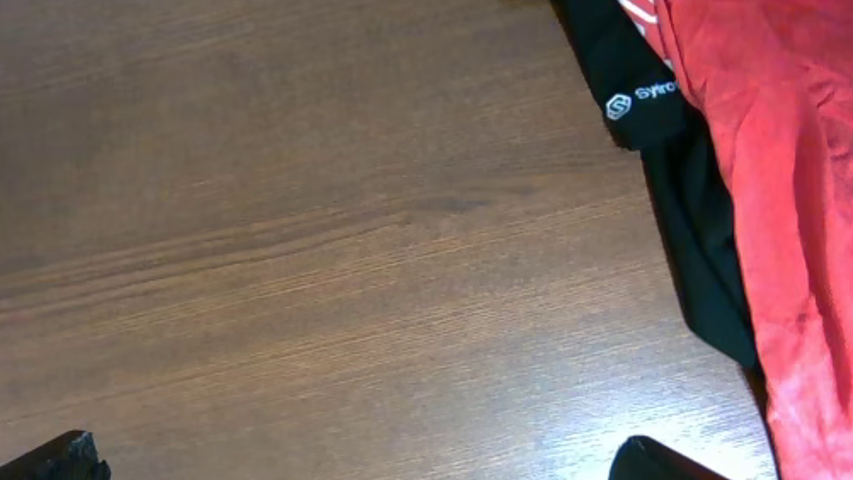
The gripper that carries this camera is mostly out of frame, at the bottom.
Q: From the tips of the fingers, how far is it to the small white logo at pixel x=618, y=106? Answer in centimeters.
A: 40.1
